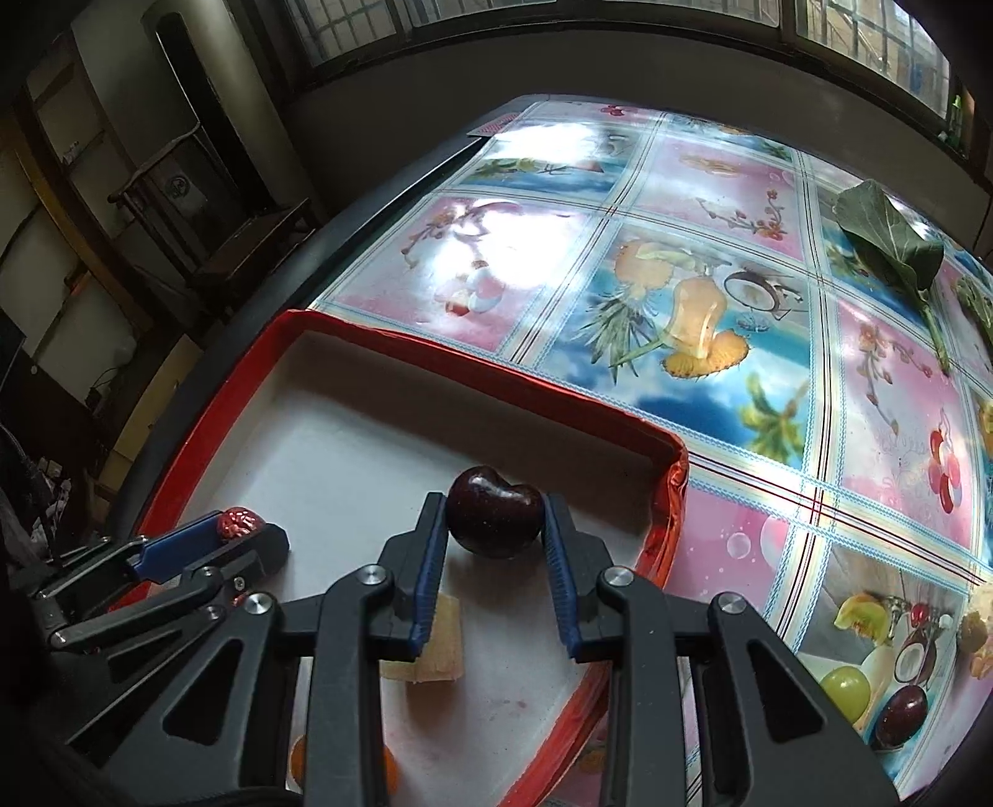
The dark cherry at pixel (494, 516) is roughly 1 in across.
